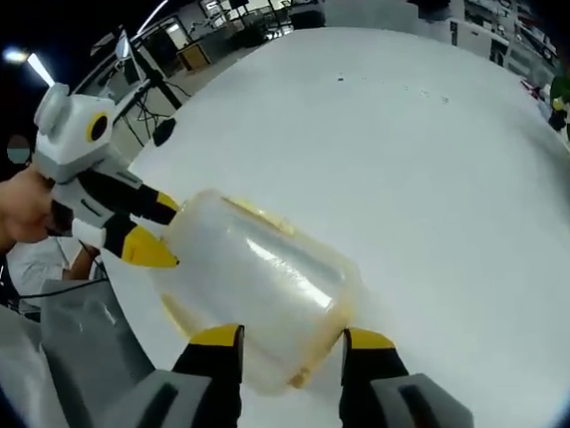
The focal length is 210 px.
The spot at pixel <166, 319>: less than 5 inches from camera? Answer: no
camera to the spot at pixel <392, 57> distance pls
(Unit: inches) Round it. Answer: I'd say 15 inches.
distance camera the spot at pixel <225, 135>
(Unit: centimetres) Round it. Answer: Roughly 37 centimetres.
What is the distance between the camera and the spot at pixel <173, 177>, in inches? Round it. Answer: Maybe 14 inches.
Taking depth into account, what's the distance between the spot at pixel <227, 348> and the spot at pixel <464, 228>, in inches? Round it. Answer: It's about 9 inches.
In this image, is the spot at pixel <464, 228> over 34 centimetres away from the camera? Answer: no
